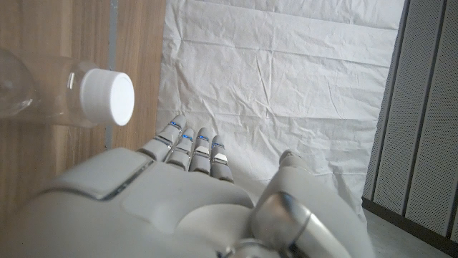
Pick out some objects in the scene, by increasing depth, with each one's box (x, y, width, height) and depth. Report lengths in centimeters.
- clear plastic bottle: [0, 49, 135, 79], 9.8 cm
- white cloth: [156, 0, 248, 221], 53.1 cm

